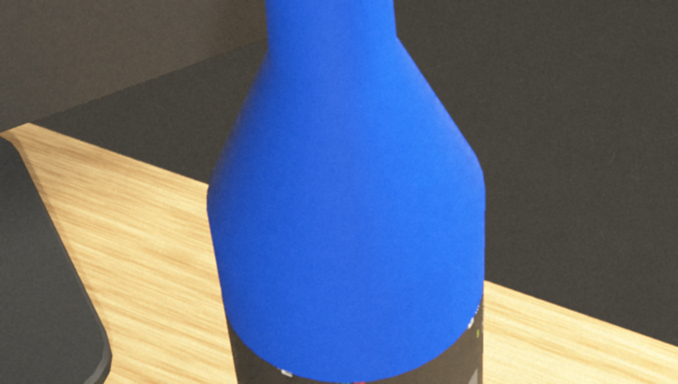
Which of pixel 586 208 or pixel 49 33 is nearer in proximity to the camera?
pixel 49 33

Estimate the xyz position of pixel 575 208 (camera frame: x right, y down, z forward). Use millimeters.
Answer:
(272, 19, 1756)

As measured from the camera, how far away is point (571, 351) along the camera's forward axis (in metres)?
0.605

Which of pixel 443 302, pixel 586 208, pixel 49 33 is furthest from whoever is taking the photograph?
pixel 586 208

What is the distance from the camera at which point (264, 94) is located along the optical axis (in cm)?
38.0

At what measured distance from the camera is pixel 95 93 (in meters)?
0.607

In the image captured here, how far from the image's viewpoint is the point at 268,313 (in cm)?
40.4

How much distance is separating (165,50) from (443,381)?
0.762 ft

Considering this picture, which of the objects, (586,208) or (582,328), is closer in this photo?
(582,328)

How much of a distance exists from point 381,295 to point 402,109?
1.93 inches

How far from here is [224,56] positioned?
197.9cm

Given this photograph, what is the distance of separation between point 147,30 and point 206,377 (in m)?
0.139

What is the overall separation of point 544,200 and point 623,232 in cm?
10.0

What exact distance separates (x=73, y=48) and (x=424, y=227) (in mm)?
243

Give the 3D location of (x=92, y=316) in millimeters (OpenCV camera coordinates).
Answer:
(-100, 51, 620)

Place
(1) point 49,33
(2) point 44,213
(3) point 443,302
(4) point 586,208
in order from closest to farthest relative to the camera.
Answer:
(3) point 443,302, (1) point 49,33, (2) point 44,213, (4) point 586,208

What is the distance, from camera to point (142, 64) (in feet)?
1.996

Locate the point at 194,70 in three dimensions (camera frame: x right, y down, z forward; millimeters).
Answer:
(-186, -156, 1963)

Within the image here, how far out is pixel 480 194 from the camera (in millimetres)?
408

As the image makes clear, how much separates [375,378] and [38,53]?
233 mm

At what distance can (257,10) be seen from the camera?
61.7cm

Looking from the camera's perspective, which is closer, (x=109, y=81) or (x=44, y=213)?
(x=109, y=81)

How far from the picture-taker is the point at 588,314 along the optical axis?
1.646 m
